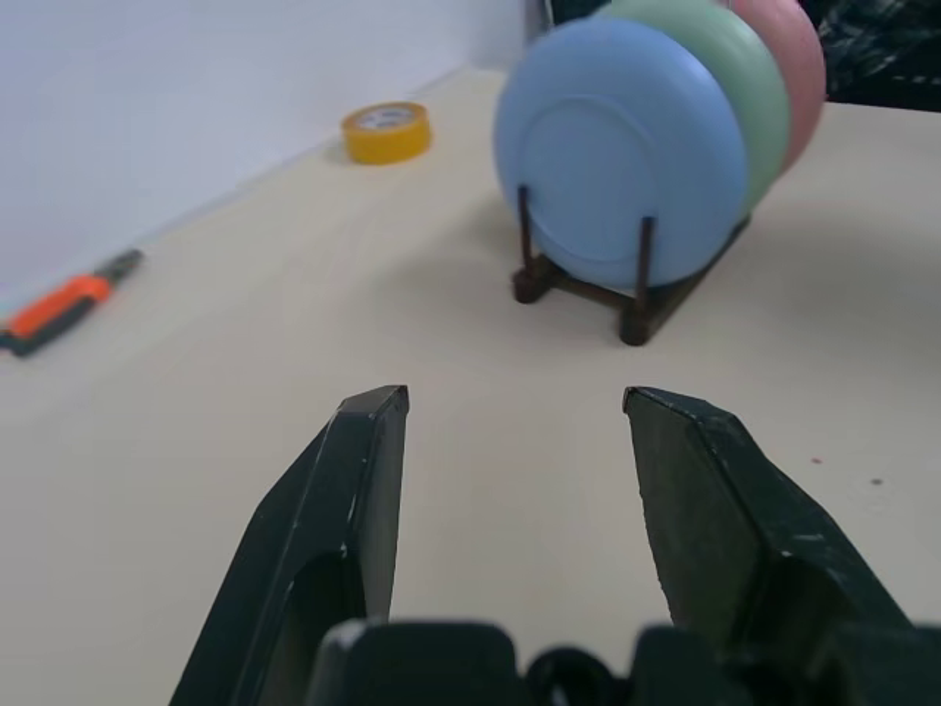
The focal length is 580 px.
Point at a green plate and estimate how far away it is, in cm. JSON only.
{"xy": [713, 36], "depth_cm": 32.4}
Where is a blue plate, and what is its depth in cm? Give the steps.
Position in the image: (619, 133)
Edges: (543, 40), (698, 269)
Size in pixels = √((698 − 543)² + (269 − 40)²) = 277 px
True size ≈ 17.1 cm
Distance from the camera = focal length × true size ÷ size in pixels = 580 × 17.1 ÷ 277 = 35.8 cm
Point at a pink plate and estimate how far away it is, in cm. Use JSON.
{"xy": [782, 25], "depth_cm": 36.1}
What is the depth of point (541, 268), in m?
0.442
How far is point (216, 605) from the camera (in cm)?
6.1
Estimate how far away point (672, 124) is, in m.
0.318
